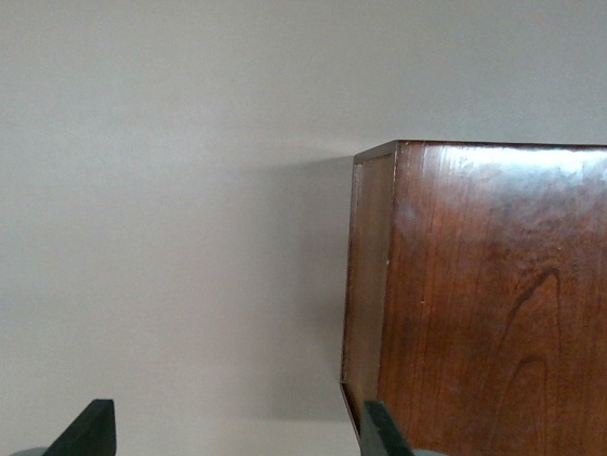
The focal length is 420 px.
| distance, fingertips to the block at (475,305) | 32cm |
